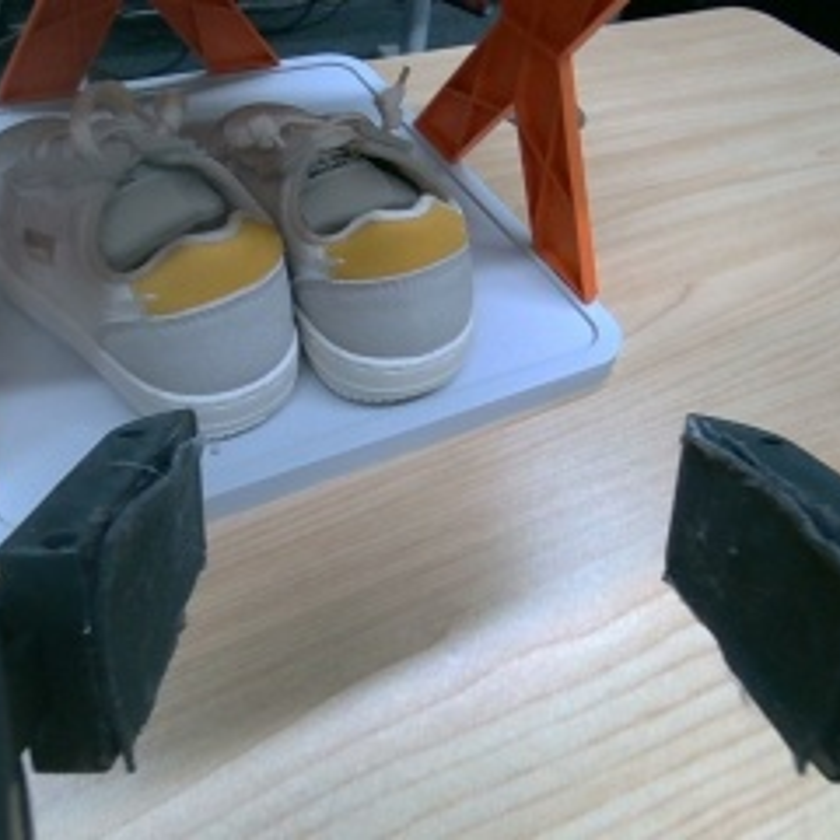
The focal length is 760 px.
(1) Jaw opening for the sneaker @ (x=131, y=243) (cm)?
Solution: 8.2 centimetres
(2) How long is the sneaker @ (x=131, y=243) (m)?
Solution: 0.128 metres
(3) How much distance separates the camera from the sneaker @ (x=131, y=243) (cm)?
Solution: 22.1 centimetres
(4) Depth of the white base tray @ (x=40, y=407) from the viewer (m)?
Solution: 0.252 metres
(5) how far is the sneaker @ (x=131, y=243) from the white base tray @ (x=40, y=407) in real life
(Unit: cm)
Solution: 7.0 centimetres
